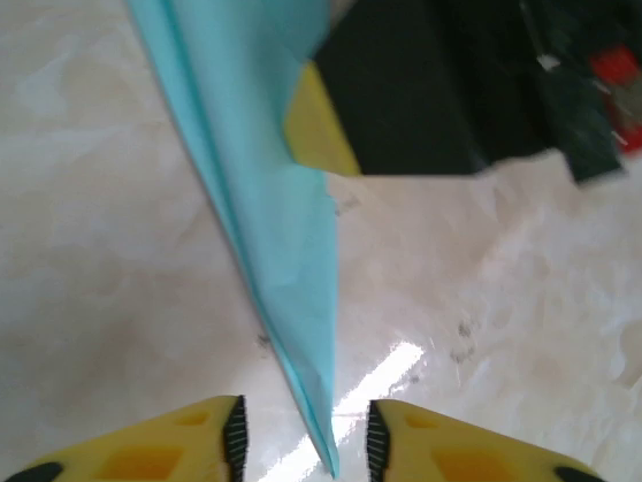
**How far is the paper at pixel 255,160 from where the picture was taken?**
Somewhere near 0.155 metres.

**Checking: how far is the spot at pixel 300,107 from my camera right now?**
The camera is 0.140 metres from the spot at pixel 300,107.

**how far away is the spot at pixel 299,153 from the camera in this shot**
That's 0.157 metres.

**Is it the spot at pixel 116,37 or the spot at pixel 387,429 that's farther from the camera?**
The spot at pixel 116,37 is further away.

**Estimate the camera's range to the spot at pixel 32,255.**
0.132 metres.

